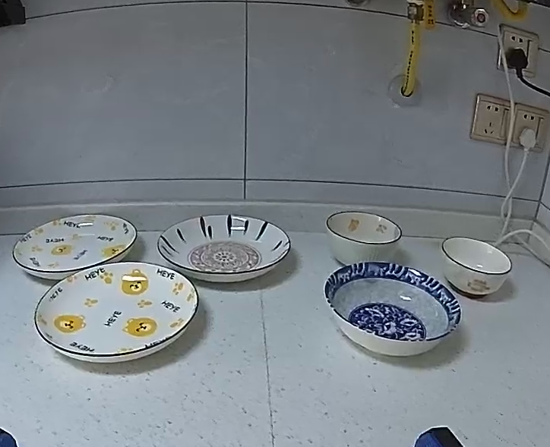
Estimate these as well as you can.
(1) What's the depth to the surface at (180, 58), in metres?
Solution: It's roughly 0.664 metres from the lens.
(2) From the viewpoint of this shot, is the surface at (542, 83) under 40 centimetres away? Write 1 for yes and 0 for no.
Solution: 0
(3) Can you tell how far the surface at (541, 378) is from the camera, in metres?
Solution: 0.474 metres.
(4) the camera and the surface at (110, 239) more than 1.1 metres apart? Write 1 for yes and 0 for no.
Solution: 0
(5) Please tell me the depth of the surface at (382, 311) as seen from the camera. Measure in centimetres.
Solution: The camera is 56.8 centimetres from the surface at (382, 311).
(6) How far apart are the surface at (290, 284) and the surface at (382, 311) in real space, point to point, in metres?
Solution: Around 0.135 metres, point to point.
